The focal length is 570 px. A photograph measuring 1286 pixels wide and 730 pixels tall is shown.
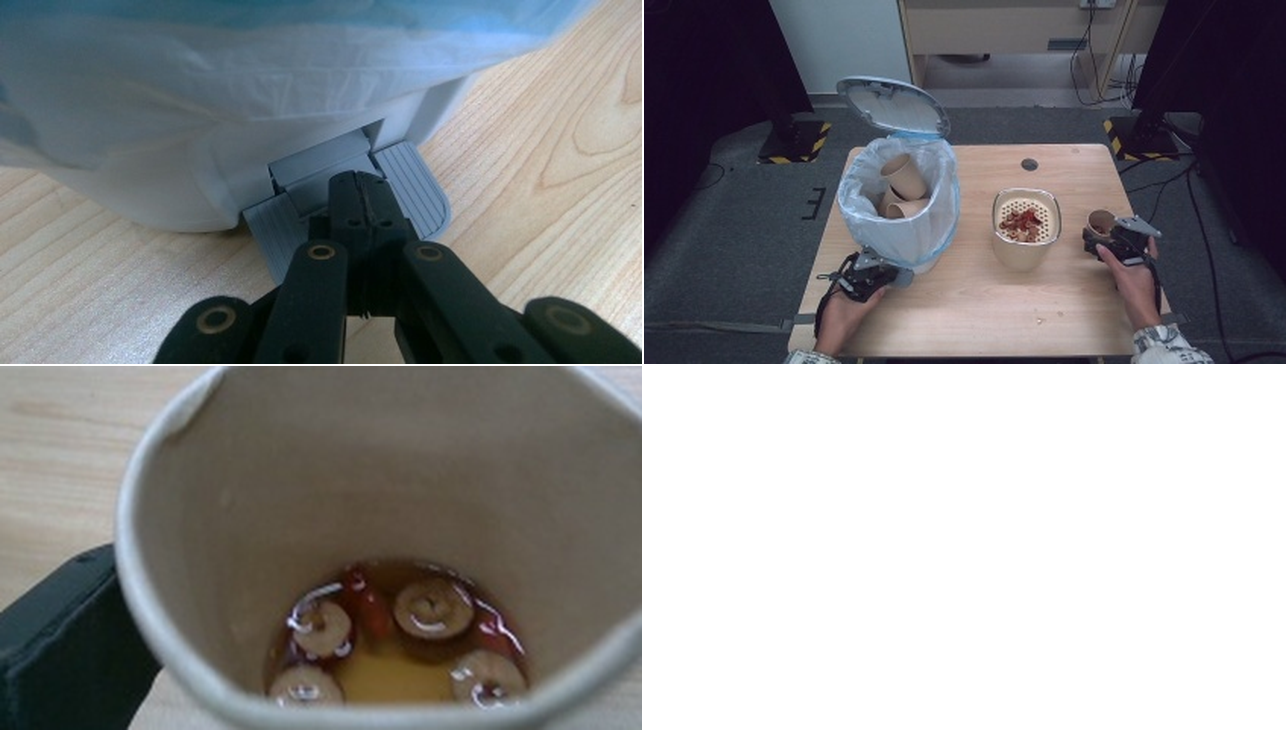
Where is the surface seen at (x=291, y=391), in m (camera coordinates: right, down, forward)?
(-0.005, -0.029, 0.104)

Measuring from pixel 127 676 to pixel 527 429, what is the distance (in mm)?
79

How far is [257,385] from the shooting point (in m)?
0.100

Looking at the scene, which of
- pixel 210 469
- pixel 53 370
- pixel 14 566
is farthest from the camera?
pixel 53 370

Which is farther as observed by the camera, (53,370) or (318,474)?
(53,370)

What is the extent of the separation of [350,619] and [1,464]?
0.478 ft

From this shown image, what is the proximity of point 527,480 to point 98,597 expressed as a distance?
0.074m

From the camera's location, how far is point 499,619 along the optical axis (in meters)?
0.129

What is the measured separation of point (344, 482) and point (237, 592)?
0.111 ft

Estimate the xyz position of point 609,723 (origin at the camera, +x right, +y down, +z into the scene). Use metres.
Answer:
(0.068, 0.041, 0.131)

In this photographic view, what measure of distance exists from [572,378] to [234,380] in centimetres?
5.6

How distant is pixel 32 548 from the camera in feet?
0.591

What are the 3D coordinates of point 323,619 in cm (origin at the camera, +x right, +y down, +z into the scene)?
(0.1, 1.6, 13.1)

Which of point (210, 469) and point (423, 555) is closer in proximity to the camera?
point (210, 469)

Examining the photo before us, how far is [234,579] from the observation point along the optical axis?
0.342ft

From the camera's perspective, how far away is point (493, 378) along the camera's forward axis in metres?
0.101

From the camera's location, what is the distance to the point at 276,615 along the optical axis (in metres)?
0.128

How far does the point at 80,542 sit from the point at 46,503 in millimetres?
24

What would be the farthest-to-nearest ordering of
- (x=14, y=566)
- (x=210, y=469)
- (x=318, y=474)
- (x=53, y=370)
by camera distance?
(x=53, y=370)
(x=14, y=566)
(x=318, y=474)
(x=210, y=469)

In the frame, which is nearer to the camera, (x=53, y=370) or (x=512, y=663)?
(x=512, y=663)

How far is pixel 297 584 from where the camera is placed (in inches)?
5.30

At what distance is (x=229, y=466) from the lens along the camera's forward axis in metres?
0.099

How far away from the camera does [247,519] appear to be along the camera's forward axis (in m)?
0.104
